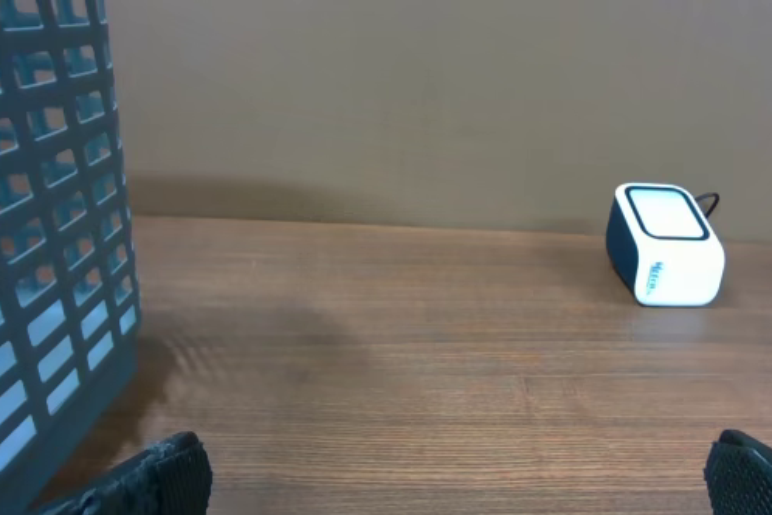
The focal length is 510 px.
Operator: Which side would I find the white-and-blue box-shaped scanner on relative to my fingers, left or right?
Robot: Right.
Operator: How far away from the viewer does the white-and-blue box-shaped scanner sit? In cm, please.
Robot: 48.2 cm.
